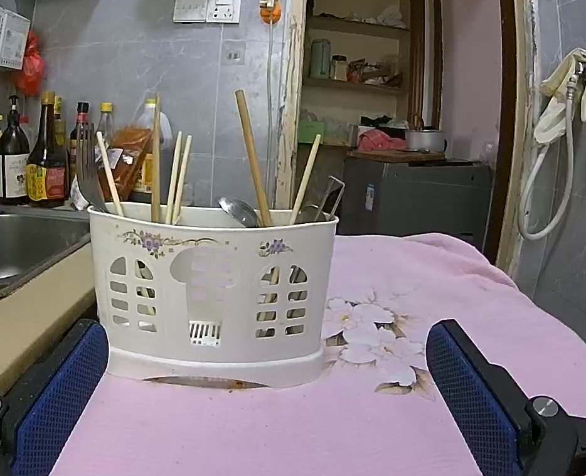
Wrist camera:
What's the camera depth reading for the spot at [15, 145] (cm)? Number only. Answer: 70.8
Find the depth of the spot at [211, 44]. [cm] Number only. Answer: 86.1
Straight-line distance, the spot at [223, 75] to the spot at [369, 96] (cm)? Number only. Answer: 152.5
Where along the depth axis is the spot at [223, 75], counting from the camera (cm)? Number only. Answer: 88.7
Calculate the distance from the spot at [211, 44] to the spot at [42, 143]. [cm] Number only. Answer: 47.8
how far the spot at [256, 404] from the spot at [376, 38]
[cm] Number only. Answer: 236.1
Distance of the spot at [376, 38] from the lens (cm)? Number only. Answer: 211.9
